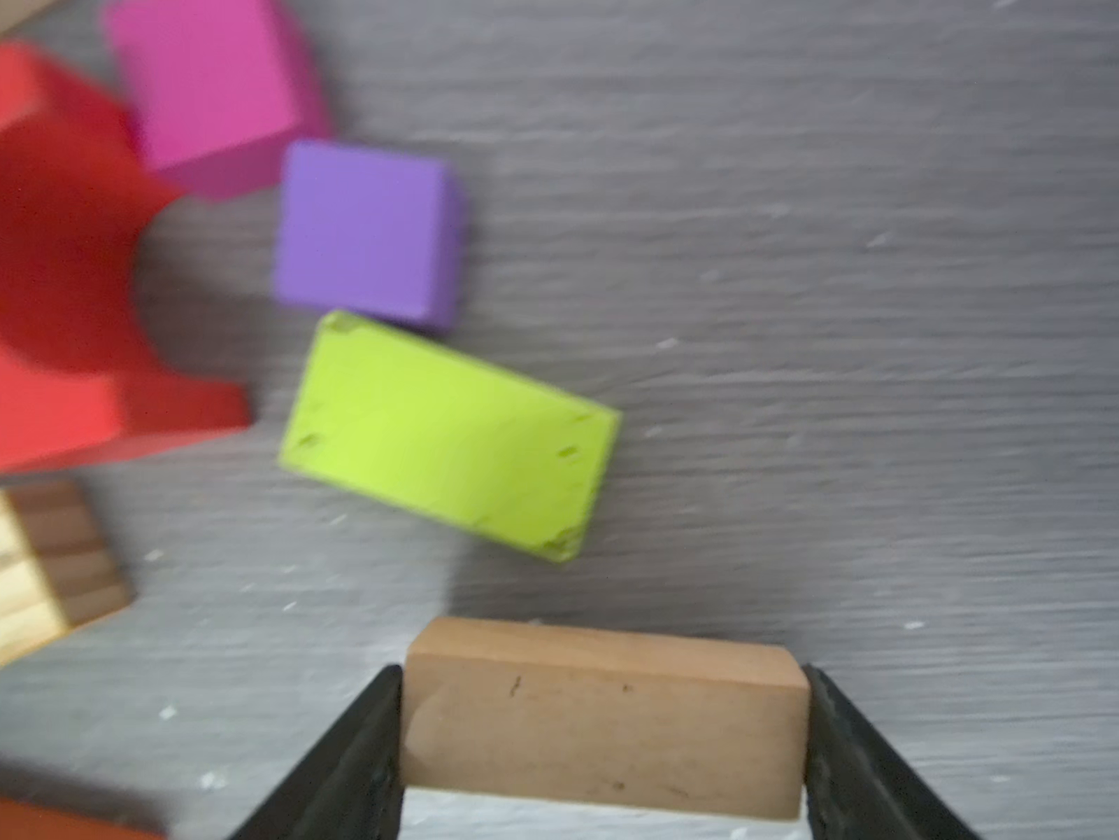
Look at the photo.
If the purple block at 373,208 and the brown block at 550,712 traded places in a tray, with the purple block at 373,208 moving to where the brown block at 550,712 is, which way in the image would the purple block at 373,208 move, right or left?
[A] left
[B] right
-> [B]
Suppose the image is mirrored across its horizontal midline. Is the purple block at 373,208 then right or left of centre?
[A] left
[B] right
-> [A]
